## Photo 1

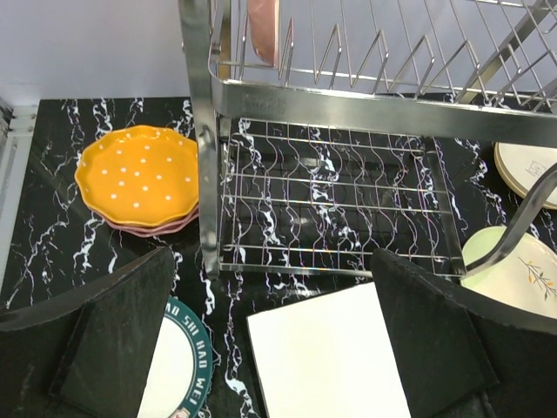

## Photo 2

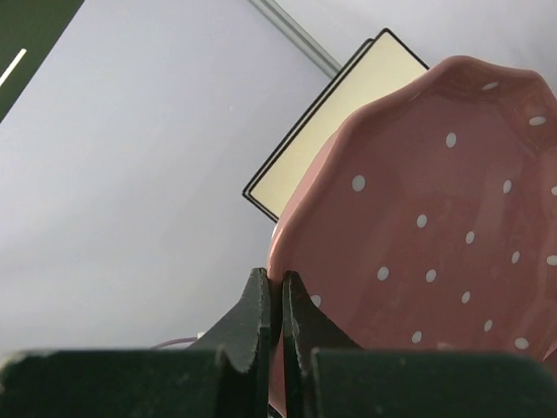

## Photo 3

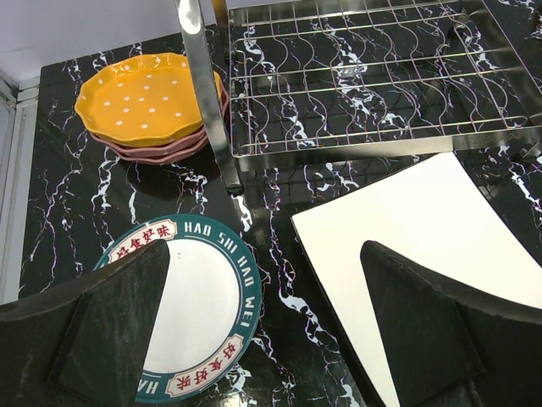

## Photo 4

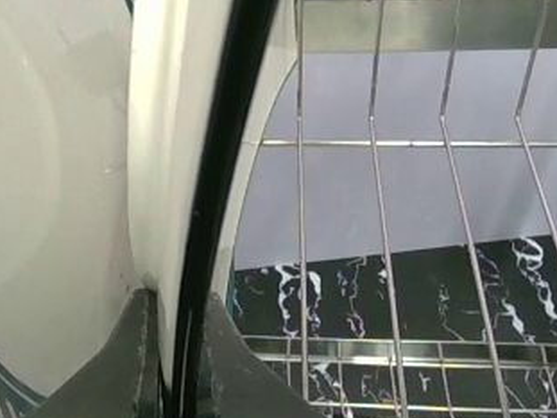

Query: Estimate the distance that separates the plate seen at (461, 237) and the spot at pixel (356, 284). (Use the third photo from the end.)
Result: 2.3 in
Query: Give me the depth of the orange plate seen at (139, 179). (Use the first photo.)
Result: 20.8 in
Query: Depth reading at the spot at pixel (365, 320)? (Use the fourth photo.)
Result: 24.5 in
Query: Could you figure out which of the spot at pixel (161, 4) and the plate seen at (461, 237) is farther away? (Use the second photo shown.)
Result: The spot at pixel (161, 4)
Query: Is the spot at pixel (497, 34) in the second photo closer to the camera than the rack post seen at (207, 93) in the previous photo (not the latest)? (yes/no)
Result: No
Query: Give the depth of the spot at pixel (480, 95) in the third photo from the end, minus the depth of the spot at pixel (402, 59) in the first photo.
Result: -19.9 in
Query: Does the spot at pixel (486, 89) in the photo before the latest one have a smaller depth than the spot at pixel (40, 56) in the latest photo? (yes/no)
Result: No
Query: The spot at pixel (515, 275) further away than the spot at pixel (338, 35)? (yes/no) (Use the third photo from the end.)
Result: No
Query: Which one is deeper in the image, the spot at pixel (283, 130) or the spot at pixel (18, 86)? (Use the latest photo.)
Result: The spot at pixel (283, 130)
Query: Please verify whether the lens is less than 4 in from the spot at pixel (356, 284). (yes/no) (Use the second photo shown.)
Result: No
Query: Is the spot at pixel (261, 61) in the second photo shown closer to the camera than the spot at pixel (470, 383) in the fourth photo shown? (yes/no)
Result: No
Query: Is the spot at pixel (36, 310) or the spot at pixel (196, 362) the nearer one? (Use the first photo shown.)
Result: The spot at pixel (36, 310)
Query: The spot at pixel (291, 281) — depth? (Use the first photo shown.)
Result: 21.1 in
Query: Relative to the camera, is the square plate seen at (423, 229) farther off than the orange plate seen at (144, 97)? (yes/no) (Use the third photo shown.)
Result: No
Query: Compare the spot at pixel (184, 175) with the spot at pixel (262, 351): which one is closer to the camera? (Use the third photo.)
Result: The spot at pixel (262, 351)
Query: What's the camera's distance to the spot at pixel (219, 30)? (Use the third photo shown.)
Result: 19.9 in
